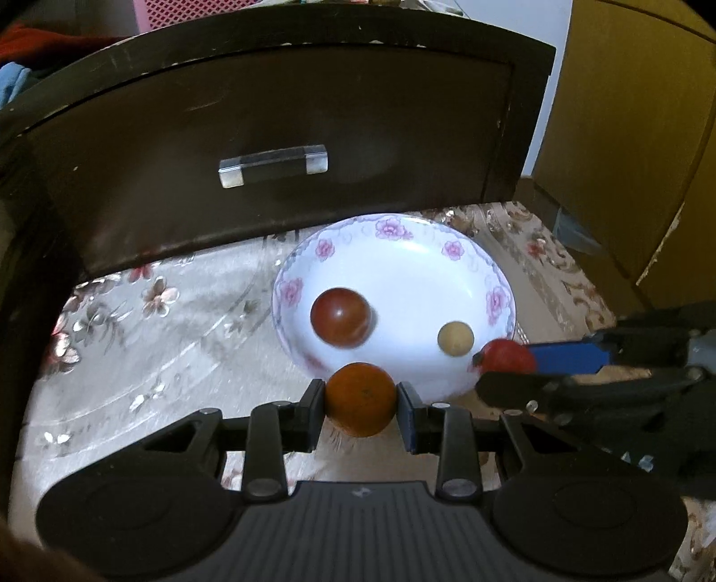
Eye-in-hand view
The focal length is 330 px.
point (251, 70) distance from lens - 188 mm
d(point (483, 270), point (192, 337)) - 243 mm
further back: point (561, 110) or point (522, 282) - point (561, 110)
